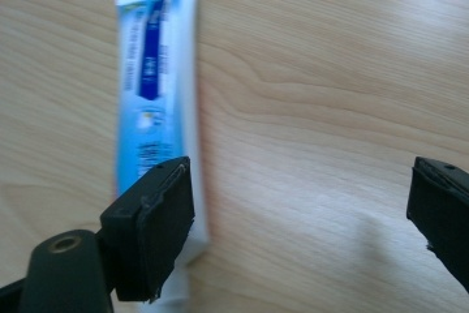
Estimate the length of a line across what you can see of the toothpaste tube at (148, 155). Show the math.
Actual size: about 3.6 cm
Edge pixels: (118, 157), (198, 153)
Size in pixels = sqrt((198 - 118)^2 + (157 - 153)^2) = 80 px
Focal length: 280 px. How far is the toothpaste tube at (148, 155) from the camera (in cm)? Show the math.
Distance = focal length * actual size / size in pixels = 280 * 3.6 / 80 = 12.6 cm
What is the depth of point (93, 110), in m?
0.18
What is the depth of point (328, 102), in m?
0.16
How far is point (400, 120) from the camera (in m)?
0.15
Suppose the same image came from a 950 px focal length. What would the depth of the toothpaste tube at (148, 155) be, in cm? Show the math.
Distance = focal length * actual size / size in pixels = 950 * 3.6 / 80 = 42.8 cm
